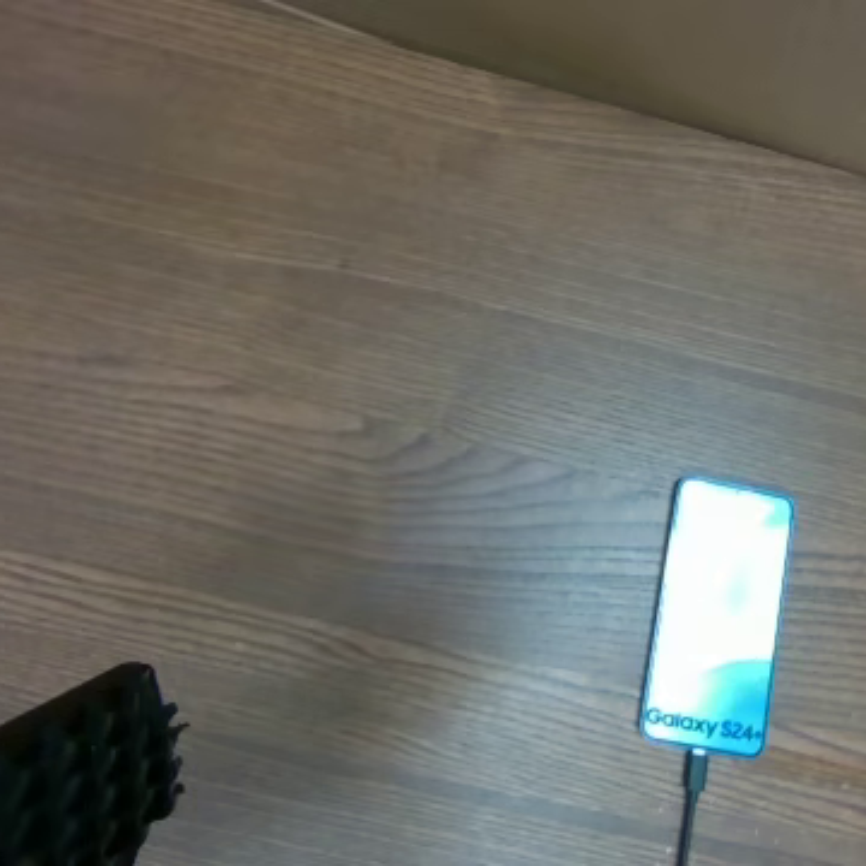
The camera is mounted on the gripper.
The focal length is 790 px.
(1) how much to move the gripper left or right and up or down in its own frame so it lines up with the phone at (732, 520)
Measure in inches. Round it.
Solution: 5 to the right, then 7 down
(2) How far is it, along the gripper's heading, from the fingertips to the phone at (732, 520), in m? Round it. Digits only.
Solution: 0.34
